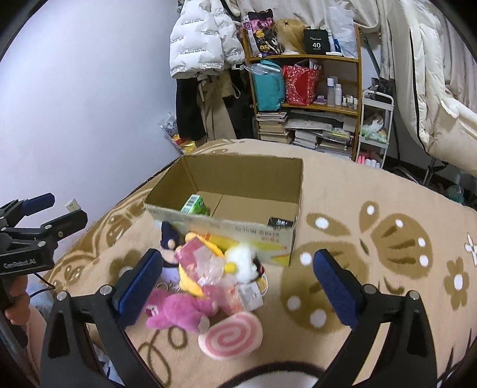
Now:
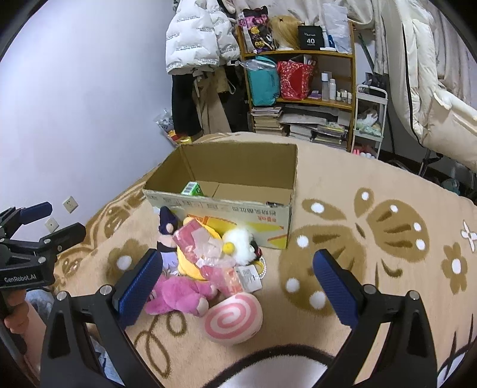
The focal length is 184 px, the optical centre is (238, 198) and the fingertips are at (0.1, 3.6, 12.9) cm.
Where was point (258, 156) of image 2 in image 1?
[263, 170]
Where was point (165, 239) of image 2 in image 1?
[167, 254]
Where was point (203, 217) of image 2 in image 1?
[205, 234]
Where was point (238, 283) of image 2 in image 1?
[239, 301]
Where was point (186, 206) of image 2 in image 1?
[188, 222]
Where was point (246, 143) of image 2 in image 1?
[250, 156]
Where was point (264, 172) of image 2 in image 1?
[268, 186]
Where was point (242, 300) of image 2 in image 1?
[243, 320]
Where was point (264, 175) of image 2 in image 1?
[268, 189]
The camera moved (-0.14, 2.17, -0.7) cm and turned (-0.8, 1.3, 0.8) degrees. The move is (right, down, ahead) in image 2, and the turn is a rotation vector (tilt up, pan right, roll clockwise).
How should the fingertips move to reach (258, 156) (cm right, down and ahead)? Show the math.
Match in image 1: (263, 170)
Lens distortion: small
Without the rotation = (263, 170) rotated by (0.8, -1.3, -0.8) degrees = (258, 167)
Parallax in y = 167 - 156 = 11 px
Pixels from centre = 167 - 198 = -31 px
Depth = (focal length × move down - pixels from centre × move ahead) / parallax = (184 × 2.17 - (-31) × (-0.7)) / 11 = (399.28 - 21.7) / 11 = 377.58 / 11 = 34.3 cm
Right of the camera = (x - centre x) × depth / focal length = (258 - 238) × 34.3 / 184 = 3.7 cm
Down from the camera = (y - centre y) × depth / focal length = (156 - 198) × 34.3 / 184 = -7.8 cm
Offset = (right, down, depth) - fingertips = (3.7, -7.8, 34.3) - (0.1, 3.6, 12.9) = (3.6, -11.4, 21.4) cm
Between the fingers? no
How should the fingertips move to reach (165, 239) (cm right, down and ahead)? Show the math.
Match in image 1: (167, 254)
Lens distortion: too large to triangulate
Depth ≈ 27.4 cm
Right of the camera ≈ -11.7 cm
Down from the camera ≈ 6.7 cm
Offset = (right, down, depth) - fingertips = (-11.7, 6.7, 27.4) - (0.1, 3.6, 12.9) = (-11.8, 3.1, 14.5) cm
Between the fingers? no
